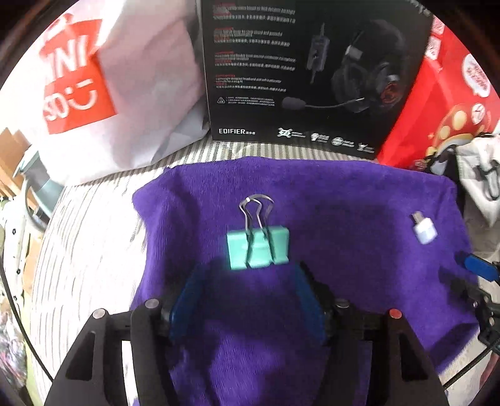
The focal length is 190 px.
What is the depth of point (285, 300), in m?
0.12
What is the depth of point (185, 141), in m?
0.18
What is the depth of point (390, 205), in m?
0.16
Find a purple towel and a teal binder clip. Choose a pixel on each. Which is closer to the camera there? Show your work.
Purple towel: at (247, 350), depth ≈ 10.6 cm
Teal binder clip: at (262, 247), depth ≈ 12.9 cm
Compare the depths: 10.6 < 12.9
Closer to the camera: purple towel
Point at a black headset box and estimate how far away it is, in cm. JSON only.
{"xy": [316, 73], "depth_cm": 12.6}
